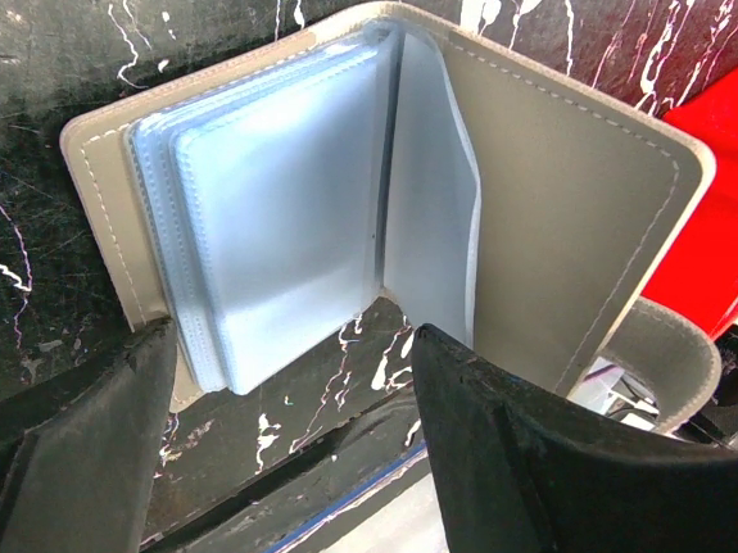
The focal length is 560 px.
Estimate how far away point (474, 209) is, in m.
0.12
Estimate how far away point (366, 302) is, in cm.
18.4
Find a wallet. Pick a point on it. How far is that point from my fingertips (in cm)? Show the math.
Where the fingertips would meet: at (290, 333), depth ≈ 14.9 cm
Wallet: at (291, 198), depth ≈ 13.3 cm
Forward = object depth - fingertip depth = 13.3 - 14.9 = -1.6 cm
Right of the fingertips ≈ 0.1 cm
Down from the fingertips ≈ -3.4 cm
Distance = √(forward² + right² + down²) = √((-1.6)² + 0.1² + (-3.4)²) = 3.8 cm
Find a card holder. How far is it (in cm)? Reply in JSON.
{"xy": [561, 211], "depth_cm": 11.7}
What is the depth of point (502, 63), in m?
0.11
